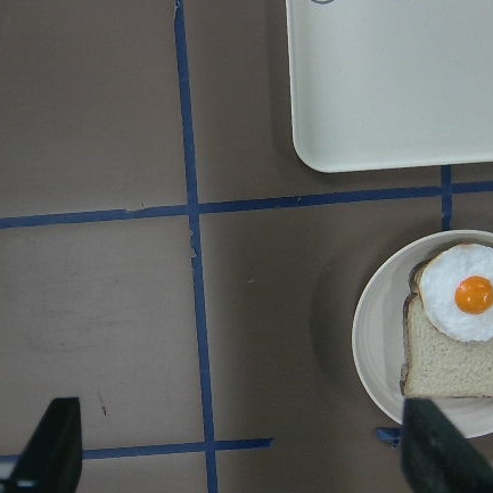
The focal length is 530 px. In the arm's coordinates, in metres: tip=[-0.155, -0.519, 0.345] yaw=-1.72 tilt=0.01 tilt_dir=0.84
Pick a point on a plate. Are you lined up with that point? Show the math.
Plate: at (377, 322)
Where the gripper would land: (214, 245)
Offset right in the picture: about 0.157 m
Offset up in the picture: about -0.076 m
Picture right, in the arm's axes = (cos(yaw), sin(yaw)) = (cos(-1.72), sin(-1.72)) = (-0.149, -0.989)
Picture up, in the arm's axes = (-sin(yaw), cos(yaw)) = (0.989, -0.149)
Move = offset right * picture right + offset up * picture up = 0.157 * (-0.149, -0.989) + (-0.076) * (0.989, -0.149) = (-0.099, -0.144) m
Goal = tip + move = (-0.155, -0.519) + (-0.099, -0.144) = (-0.254, -0.663) m
Length of the move = sqrt((-0.099)^2 + (-0.144)^2) = 0.175 m
Lined up (within 0.02 m)? 0.175 >= 0.02, so no
